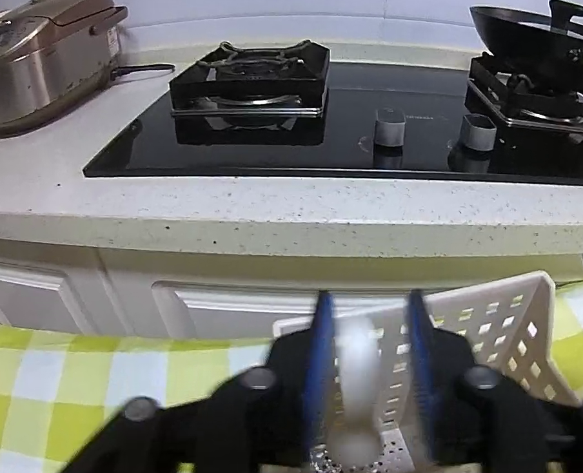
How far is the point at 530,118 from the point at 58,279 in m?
0.680

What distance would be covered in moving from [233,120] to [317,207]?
0.733ft

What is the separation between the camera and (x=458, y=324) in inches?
7.63

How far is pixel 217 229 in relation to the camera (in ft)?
1.119

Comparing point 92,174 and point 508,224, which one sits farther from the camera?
point 92,174

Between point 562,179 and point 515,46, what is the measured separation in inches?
8.57

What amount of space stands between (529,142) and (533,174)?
0.316ft

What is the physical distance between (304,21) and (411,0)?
0.760ft

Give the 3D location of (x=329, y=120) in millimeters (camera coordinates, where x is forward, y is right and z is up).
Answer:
(484, 45, 146)

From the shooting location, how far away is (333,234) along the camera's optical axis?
1.086ft

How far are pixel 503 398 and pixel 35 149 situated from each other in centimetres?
62.8

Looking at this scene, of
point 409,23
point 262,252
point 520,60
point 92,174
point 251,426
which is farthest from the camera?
point 409,23

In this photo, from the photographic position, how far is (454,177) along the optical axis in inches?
14.41

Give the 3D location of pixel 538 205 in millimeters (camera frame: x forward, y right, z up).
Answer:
(325, 233, 27)

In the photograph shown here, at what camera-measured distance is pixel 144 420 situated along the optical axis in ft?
0.240

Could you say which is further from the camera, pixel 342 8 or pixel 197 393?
pixel 342 8

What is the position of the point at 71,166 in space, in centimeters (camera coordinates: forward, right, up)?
(43.7, -27.9, 7.9)

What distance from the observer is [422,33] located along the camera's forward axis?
0.737 meters

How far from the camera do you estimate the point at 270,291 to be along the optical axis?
420mm

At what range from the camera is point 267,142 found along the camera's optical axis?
17.33 inches

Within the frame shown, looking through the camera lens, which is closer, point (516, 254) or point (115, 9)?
point (516, 254)

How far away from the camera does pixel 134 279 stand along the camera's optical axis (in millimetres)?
435

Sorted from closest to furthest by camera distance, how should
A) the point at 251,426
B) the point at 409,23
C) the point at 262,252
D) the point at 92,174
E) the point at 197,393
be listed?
the point at 251,426
the point at 197,393
the point at 262,252
the point at 92,174
the point at 409,23
